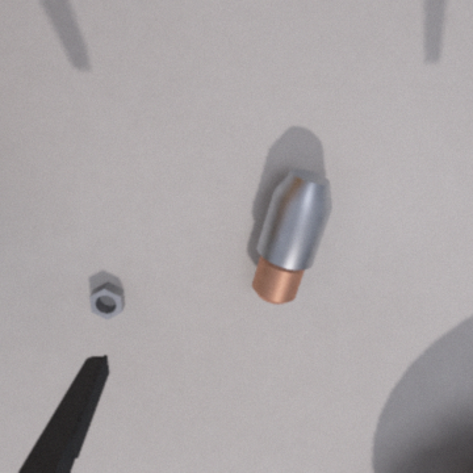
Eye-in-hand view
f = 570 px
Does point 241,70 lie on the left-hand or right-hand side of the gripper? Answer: Left, judging by the image.
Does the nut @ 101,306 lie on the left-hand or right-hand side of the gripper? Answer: Left, judging by the image.
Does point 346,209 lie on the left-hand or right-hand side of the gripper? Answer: Right, judging by the image.
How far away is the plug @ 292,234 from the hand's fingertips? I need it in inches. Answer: The gap is 1.8 in.
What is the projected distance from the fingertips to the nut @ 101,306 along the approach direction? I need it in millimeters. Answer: The nut @ 101,306: 59 mm.
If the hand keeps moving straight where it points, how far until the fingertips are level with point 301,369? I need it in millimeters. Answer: That'd be 61 mm.
